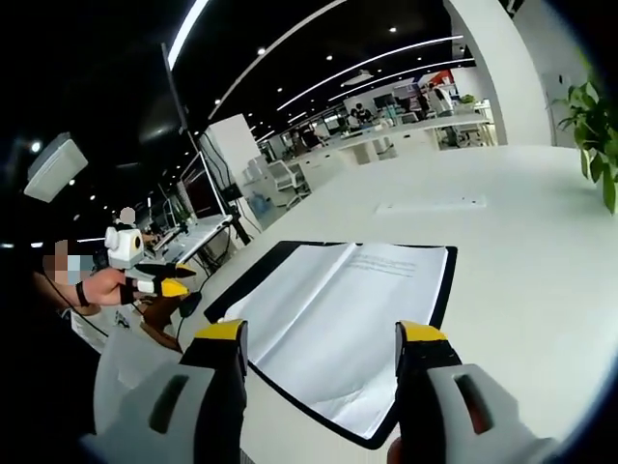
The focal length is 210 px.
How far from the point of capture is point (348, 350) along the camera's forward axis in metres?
0.22

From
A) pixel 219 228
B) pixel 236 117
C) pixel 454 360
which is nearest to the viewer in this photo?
pixel 454 360

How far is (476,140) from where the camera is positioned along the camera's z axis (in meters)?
2.70

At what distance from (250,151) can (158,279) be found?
4719 millimetres

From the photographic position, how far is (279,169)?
3.36 meters

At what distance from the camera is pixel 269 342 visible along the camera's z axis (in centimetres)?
27.7

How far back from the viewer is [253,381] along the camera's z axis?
0.23 m

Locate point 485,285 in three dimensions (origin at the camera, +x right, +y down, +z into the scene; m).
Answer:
(0.229, 0.068, 0.203)

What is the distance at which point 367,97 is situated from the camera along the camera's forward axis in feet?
15.29

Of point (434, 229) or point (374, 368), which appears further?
point (434, 229)

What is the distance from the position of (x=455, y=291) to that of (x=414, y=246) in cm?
13.5

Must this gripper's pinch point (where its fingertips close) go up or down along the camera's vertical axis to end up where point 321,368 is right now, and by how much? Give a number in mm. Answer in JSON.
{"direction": "down", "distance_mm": 97}

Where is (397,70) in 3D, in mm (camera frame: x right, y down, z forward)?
(2416, -5032, 4299)

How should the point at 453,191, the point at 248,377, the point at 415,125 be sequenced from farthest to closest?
1. the point at 415,125
2. the point at 453,191
3. the point at 248,377

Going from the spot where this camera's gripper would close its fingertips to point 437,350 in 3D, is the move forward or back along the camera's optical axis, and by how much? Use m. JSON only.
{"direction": "back", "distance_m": 0.061}

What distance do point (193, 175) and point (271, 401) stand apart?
746 millimetres

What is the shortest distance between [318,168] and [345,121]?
2.98 m

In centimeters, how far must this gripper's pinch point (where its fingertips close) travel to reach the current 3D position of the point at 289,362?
15.6

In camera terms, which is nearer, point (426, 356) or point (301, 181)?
point (426, 356)

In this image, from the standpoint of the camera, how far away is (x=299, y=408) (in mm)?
173

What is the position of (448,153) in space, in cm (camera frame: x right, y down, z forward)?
(59.2, -37.5, 73.1)

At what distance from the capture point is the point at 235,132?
13.423 ft

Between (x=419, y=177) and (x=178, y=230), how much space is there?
1.50 m

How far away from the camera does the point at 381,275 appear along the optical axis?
12.15 inches

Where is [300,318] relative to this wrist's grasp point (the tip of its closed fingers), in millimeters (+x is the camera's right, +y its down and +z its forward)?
(-30, 66, 173)

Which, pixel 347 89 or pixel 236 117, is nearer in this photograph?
pixel 236 117

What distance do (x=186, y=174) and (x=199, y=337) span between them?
2.705 feet
